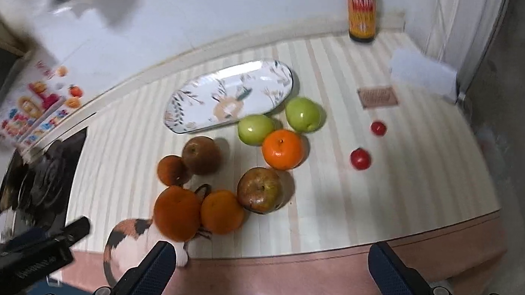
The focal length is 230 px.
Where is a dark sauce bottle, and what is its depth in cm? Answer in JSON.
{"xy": [361, 2], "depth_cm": 34.7}
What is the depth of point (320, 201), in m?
0.33
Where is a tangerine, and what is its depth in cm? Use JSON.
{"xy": [282, 149], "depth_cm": 33.0}
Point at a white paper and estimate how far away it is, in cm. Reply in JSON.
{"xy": [421, 73], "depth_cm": 36.3}
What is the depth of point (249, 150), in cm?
39.5
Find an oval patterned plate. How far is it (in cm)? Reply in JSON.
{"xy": [230, 95], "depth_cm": 45.0}
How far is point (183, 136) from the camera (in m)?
0.45
